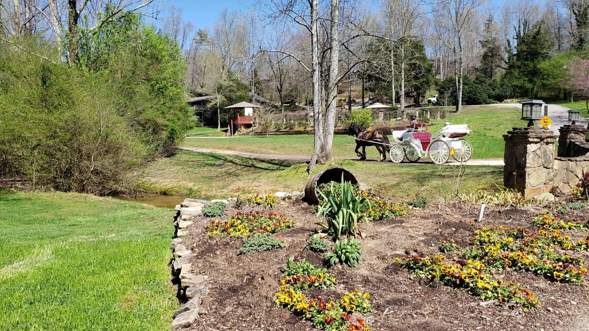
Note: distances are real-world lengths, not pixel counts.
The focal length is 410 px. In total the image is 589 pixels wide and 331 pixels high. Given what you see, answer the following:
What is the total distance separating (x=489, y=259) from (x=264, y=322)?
93.4 inches

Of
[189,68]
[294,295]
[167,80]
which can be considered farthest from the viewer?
[189,68]

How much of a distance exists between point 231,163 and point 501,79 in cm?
3886

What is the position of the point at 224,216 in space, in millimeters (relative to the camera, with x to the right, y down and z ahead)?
(-1153, 841, 6852)

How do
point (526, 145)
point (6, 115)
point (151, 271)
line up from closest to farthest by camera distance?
point (151, 271) < point (526, 145) < point (6, 115)

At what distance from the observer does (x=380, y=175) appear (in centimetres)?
1221

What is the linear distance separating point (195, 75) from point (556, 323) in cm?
7403

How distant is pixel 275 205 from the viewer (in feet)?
24.4

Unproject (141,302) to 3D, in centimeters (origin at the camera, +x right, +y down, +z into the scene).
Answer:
(-157, 141, 424)

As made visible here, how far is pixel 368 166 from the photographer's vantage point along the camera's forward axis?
13.7 meters

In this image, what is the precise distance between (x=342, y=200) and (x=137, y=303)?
8.36 ft

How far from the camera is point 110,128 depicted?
14305 millimetres

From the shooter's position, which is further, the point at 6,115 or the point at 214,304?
the point at 6,115

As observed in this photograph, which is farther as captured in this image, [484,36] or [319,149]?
[484,36]

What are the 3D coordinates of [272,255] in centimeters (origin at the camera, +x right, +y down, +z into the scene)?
(-25, 104, 473)

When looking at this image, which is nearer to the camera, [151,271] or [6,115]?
[151,271]

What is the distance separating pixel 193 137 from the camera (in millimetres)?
36719

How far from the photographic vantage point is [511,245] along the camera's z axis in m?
4.47

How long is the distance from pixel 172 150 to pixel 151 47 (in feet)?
19.2

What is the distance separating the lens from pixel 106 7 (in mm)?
18938

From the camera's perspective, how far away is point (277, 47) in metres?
16.8

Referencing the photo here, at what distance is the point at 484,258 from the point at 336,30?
33.6ft

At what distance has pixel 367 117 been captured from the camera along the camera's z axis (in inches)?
1178
